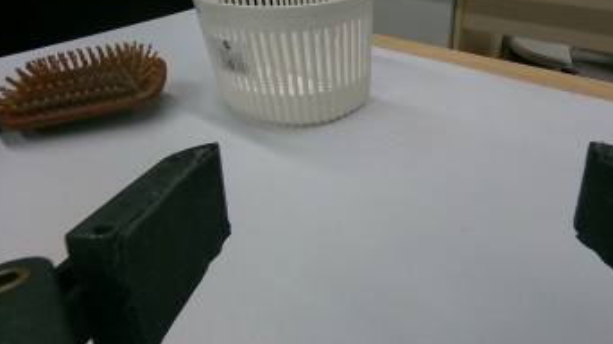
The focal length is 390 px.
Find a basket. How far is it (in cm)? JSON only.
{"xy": [284, 20], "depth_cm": 27.1}
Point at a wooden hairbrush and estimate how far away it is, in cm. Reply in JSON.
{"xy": [72, 85], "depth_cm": 34.3}
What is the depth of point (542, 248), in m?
0.210
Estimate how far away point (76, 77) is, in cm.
35.2
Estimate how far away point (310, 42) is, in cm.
28.5
